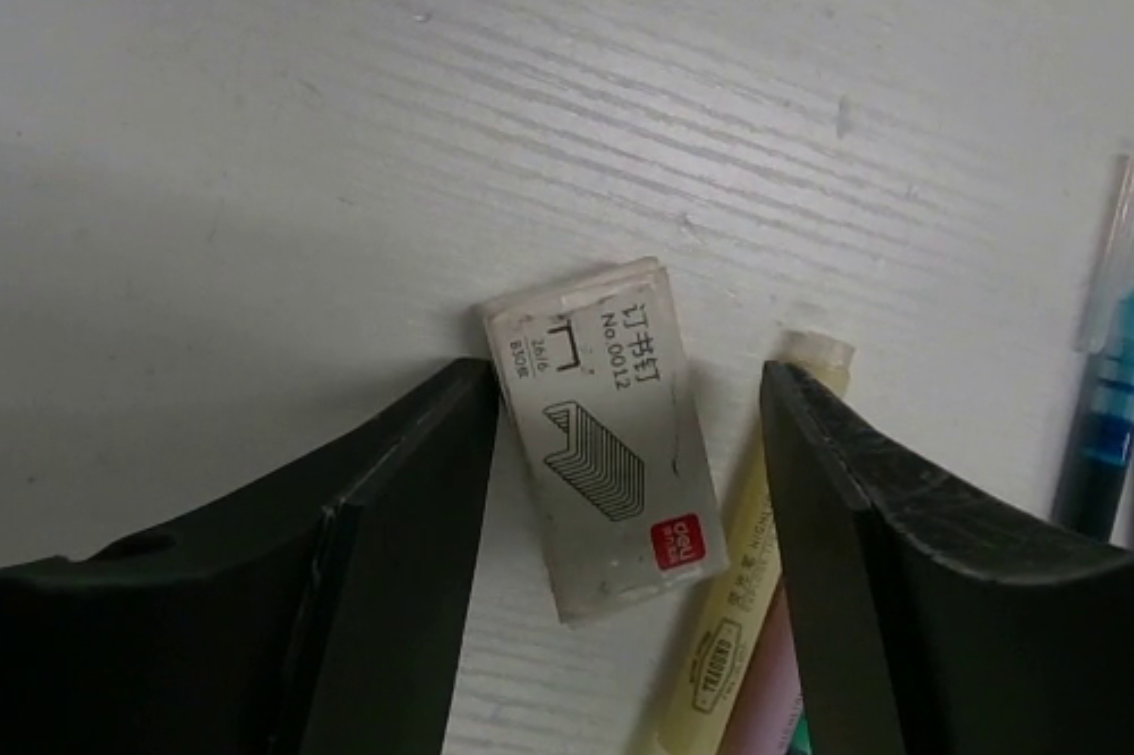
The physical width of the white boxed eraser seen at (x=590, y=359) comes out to 2.9 cm.
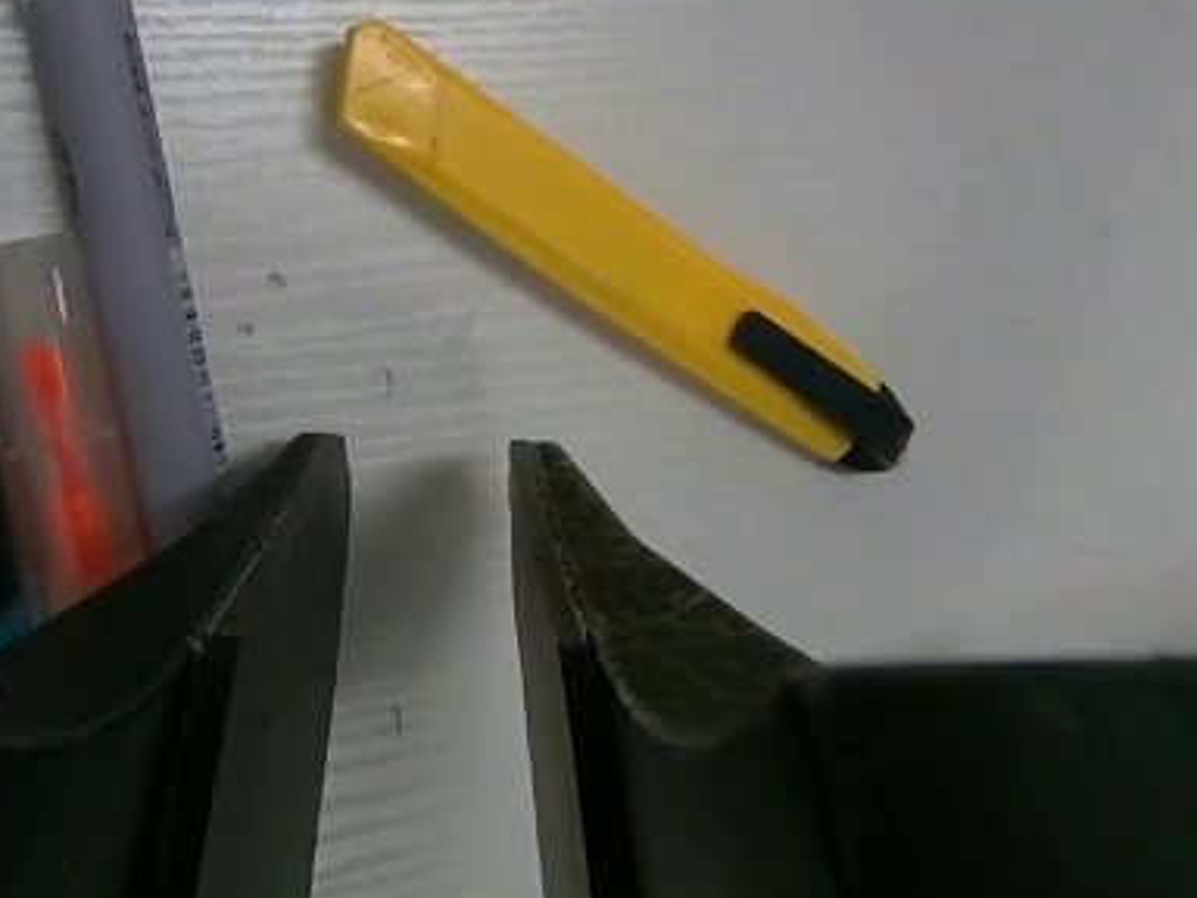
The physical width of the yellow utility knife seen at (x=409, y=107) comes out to 1.4 cm.
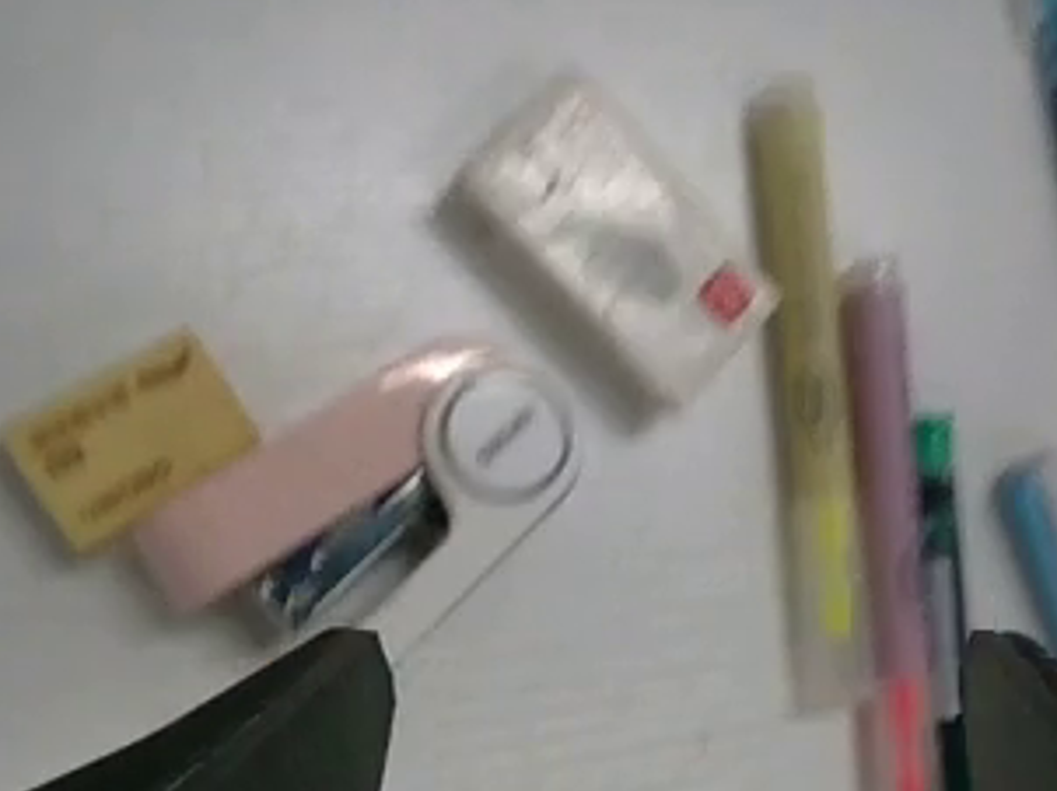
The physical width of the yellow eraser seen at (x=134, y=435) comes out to 2.2 cm.
